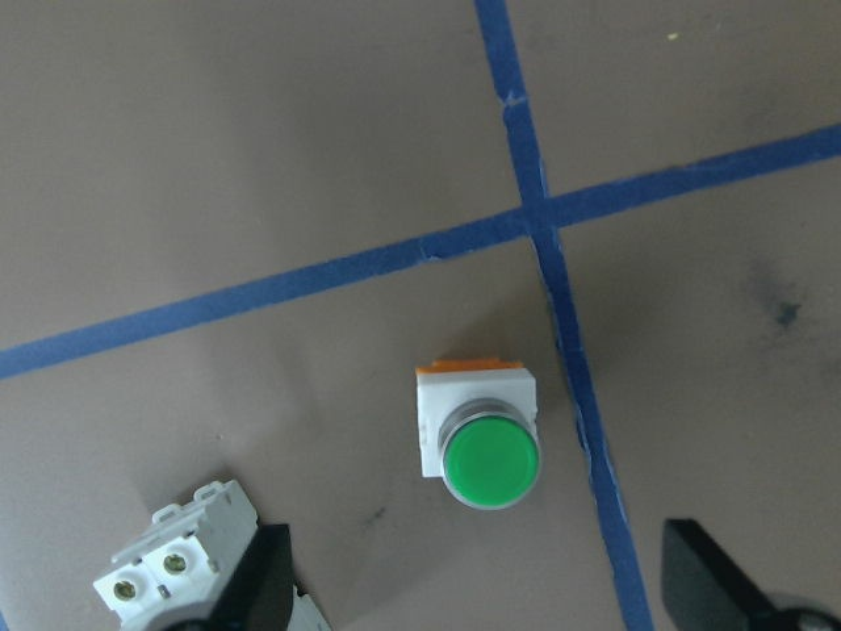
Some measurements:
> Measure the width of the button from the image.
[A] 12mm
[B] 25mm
[B]
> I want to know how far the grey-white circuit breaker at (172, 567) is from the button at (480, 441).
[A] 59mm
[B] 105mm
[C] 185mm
[B]
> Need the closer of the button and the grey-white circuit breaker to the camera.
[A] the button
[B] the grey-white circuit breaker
[A]
